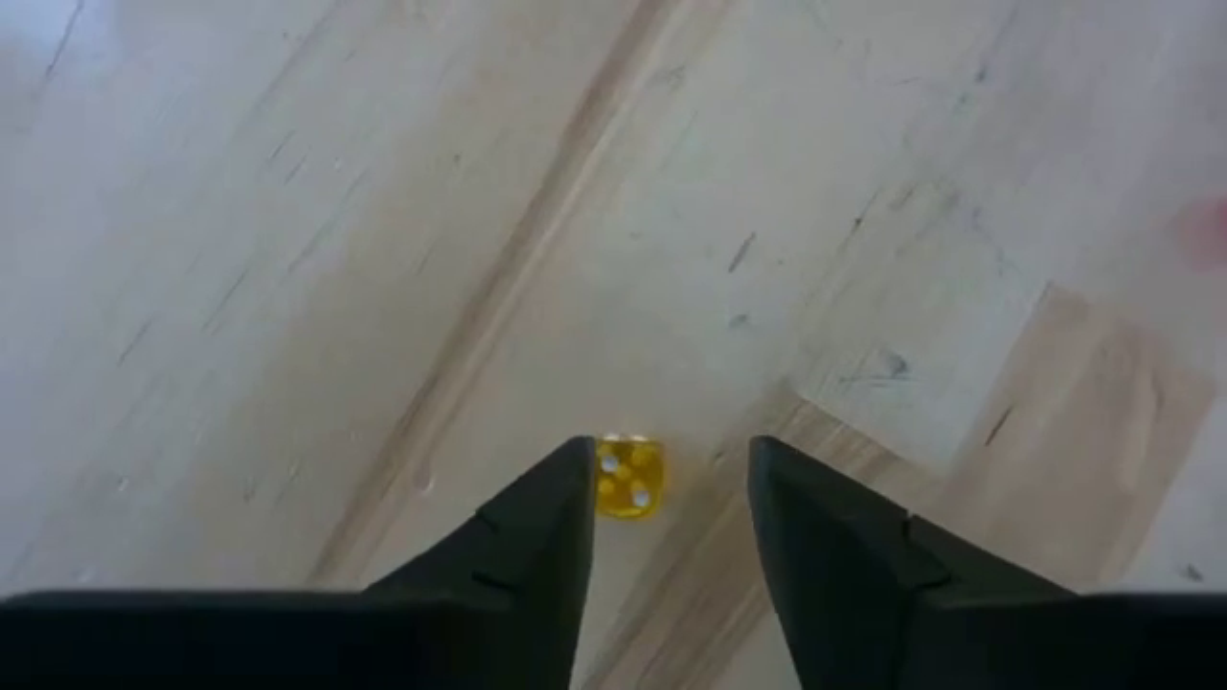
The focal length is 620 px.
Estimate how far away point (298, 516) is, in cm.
11.9
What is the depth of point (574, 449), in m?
0.099
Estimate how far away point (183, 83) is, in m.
0.122
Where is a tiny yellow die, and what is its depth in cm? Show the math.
Pixel: (627, 453)
Edges: (630, 436), (630, 518)
Apparent span = 518 − 436 = 82 px
Real span ≈ 1.6 cm
Depth = focal length × real span / apparent span = 620 × 1.6 / 82 = 12.1 cm
